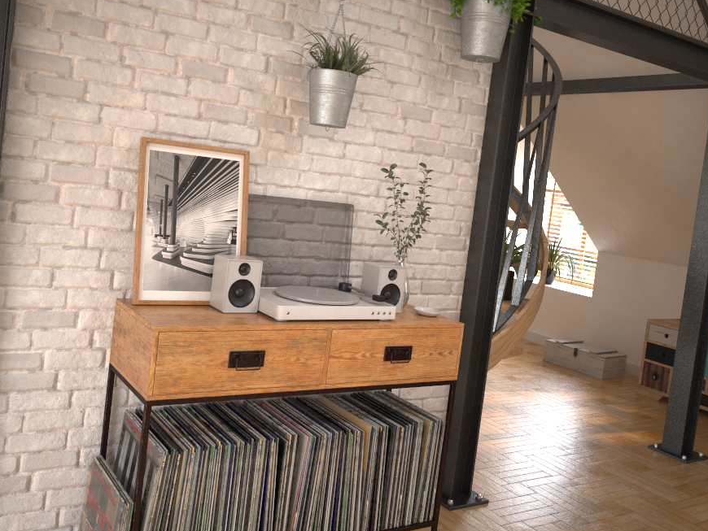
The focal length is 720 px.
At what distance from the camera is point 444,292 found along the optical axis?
343cm

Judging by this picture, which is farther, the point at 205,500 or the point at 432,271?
the point at 432,271

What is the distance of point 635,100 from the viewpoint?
5.17 m

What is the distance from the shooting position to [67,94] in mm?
2371

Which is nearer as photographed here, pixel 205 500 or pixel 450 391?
pixel 205 500

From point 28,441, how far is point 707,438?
14.6ft

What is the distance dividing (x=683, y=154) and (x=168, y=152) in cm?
415

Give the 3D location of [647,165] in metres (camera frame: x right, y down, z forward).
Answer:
(2.31, -0.79, 5.65)

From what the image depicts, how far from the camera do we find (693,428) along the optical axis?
4.66 metres

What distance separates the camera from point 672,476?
4277 mm

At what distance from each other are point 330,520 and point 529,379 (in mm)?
3769

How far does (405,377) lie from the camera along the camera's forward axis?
2779mm

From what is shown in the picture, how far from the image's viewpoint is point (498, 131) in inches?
131

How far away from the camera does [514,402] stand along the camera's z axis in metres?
5.39

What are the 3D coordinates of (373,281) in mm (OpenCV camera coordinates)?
(80, 64, 2893)

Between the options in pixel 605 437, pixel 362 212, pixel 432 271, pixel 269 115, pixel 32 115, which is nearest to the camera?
pixel 32 115

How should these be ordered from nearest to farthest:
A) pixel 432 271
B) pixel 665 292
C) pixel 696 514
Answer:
pixel 432 271 < pixel 696 514 < pixel 665 292

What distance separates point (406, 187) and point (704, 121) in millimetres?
2820

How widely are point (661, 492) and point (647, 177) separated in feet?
8.88

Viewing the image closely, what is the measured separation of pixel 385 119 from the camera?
10.1 ft

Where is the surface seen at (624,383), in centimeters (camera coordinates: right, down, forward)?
(238, 103, 643)

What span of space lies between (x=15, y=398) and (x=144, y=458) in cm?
55

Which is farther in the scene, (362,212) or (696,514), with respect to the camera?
(696,514)
